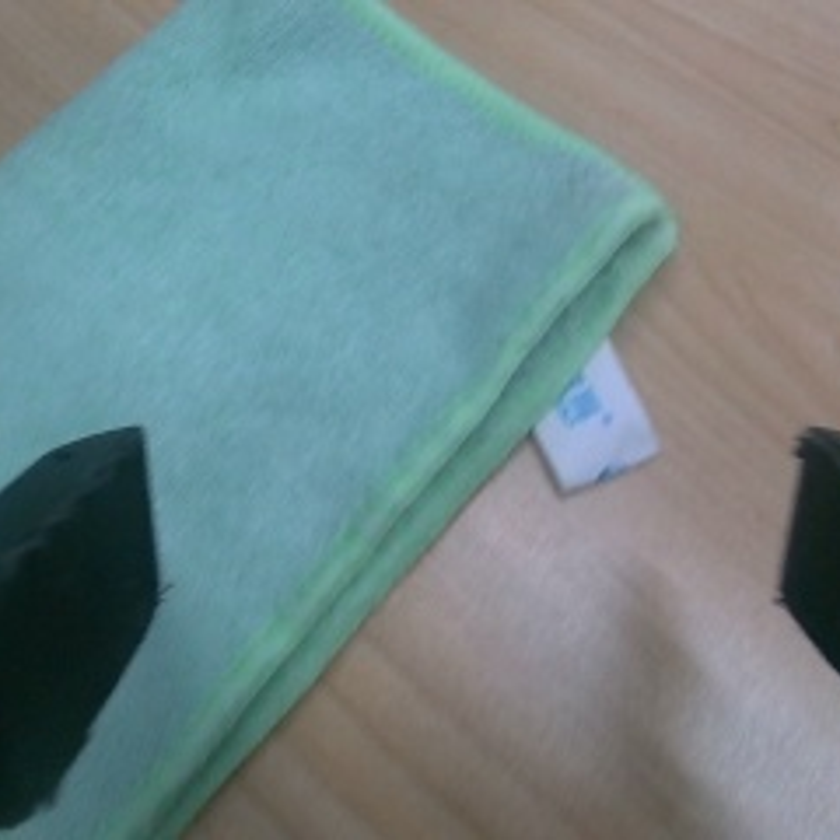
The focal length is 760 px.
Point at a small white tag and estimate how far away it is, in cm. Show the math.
Position in the image: (596, 432)
Endpoints: (539, 446), (636, 397)
Span in pixels = √((636 - 539)² + (446 - 397)²) = 109 px
Physical span ≈ 2.1 cm
Depth = focal length · physical span / span in pixels = 760 · 2.1 / 109 = 14.6 cm
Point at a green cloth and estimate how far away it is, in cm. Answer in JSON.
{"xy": [295, 260], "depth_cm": 15.2}
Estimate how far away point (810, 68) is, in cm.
17.7
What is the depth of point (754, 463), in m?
0.141
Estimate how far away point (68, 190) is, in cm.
16.2
